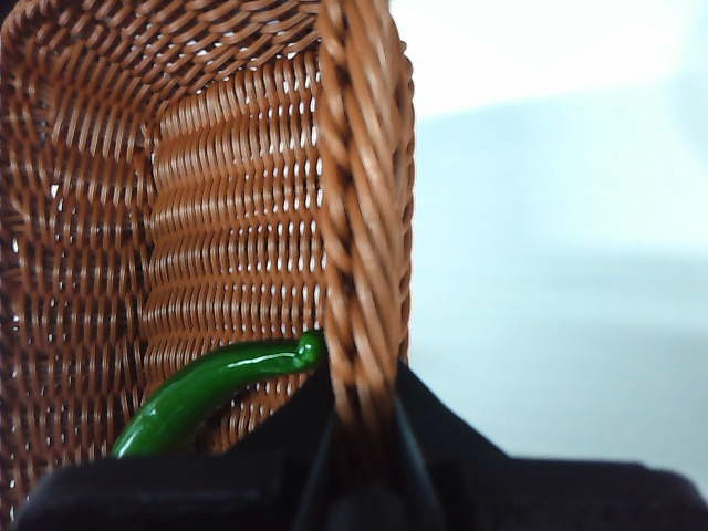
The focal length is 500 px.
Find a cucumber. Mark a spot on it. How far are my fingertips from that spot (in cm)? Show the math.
Where the fingertips would meet: at (366, 383), depth ≈ 12.3 cm
Cucumber: at (205, 392), depth ≈ 17.3 cm
Forward = object depth - fingertip depth = 17.3 - 12.3 = 5.0 cm
Right of the fingertips ≈ -5.5 cm
Down from the fingertips ≈ 1.5 cm
Straight-line distance = √(forward² + right² + down²) = √(5.0² + (-5.5)² + 1.5²) = 7.6 cm
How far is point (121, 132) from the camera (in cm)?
24.6
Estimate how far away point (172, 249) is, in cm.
24.1
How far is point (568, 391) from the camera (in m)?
0.270
